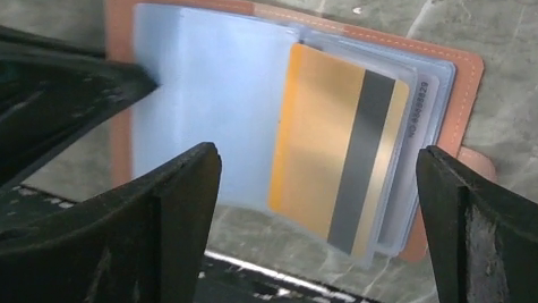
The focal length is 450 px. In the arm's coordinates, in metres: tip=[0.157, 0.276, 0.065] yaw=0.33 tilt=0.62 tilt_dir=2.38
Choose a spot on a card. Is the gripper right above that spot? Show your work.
Card: at (326, 143)
Where the gripper would land: (354, 113)
Offset right in the image ≈ -0.013 m
Offset up in the image ≈ -0.016 m
Image right, in the arm's axes = (cos(yaw), sin(yaw)) = (cos(0.33), sin(0.33)) = (0.946, 0.324)
Image up, in the arm's axes = (-sin(yaw), cos(yaw)) = (-0.324, 0.946)
Move = offset right × image right + offset up × image up = -0.013 × (0.946, 0.324) + (-0.016) × (-0.324, 0.946) = (-0.007, -0.019) m
Target = tip + move = (0.157, 0.276) + (-0.007, -0.019) = (0.150, 0.257) m
Distance to move = √((-0.007)² + (-0.019)²) = 0.02025 m
Lined up (within 0.02 m)? 0.02025 ≥ 0.02, so no
